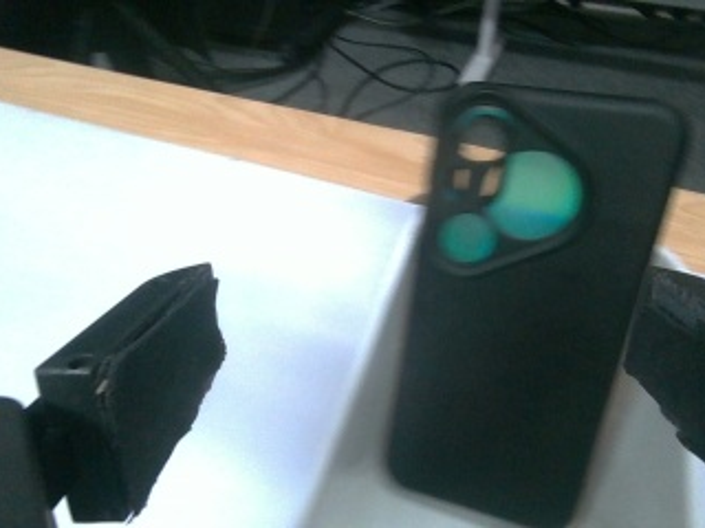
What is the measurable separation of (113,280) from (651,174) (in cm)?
28.4

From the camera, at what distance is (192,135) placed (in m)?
0.41

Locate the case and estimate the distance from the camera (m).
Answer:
(536, 320), 0.166 m

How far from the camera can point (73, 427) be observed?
0.210ft

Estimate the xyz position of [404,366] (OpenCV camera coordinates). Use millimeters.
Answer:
(20, 40, 186)

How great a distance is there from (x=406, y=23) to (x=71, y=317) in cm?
177.9

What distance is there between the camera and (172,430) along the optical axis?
0.08 meters

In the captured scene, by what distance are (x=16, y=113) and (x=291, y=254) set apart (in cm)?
29.7

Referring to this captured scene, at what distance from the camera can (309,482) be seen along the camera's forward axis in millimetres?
214

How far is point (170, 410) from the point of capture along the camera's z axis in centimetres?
7.7

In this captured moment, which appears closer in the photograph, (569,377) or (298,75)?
(569,377)

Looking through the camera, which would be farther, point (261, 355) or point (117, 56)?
point (117, 56)

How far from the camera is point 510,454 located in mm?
181

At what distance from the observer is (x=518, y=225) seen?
16.1 cm

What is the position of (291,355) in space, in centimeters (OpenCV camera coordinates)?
(-3.2, 4.8, 25.5)

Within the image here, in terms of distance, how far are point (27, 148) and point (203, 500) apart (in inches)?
12.57

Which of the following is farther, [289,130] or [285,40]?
[285,40]

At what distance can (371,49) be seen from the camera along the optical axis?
166.1 centimetres
